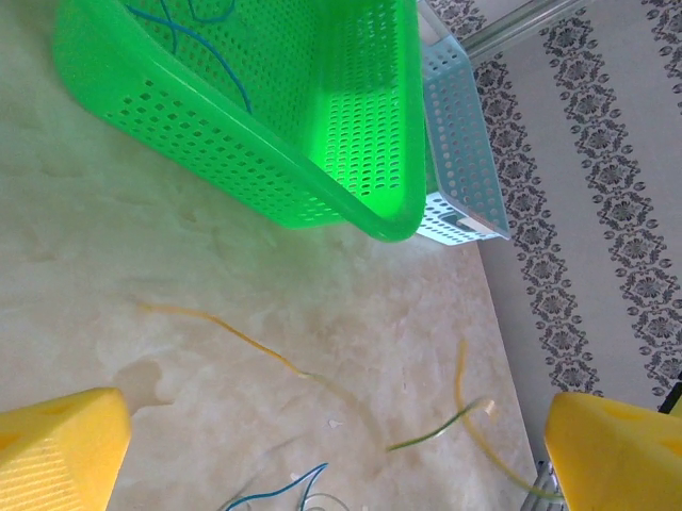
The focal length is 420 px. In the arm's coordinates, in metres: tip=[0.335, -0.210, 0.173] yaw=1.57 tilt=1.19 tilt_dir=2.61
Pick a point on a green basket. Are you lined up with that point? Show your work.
Green basket: at (327, 149)
Where the gripper would land if it went straight down: (54, 438)
Error right in the picture: about 0.144 m
Error up in the picture: about 0.247 m
Picture right, in the arm's axes = (cos(yaw), sin(yaw)) = (cos(1.57), sin(1.57)) = (0.001, 1.000)
Picture up, in the arm's axes = (-sin(yaw), cos(yaw)) = (-1.000, 0.001)
Move = error right * picture right + error up * picture up = 0.144 * (0.001, 1.000) + 0.247 * (-1.000, 0.001) = (-0.247, 0.144) m
Target = tip + move = (0.335, -0.210) + (-0.247, 0.144) = (0.088, -0.066) m
Distance to move = sqrt((-0.247)^2 + 0.144^2) = 0.286 m
Lined up (within 0.02 m)? 0.286 >= 0.02, so no
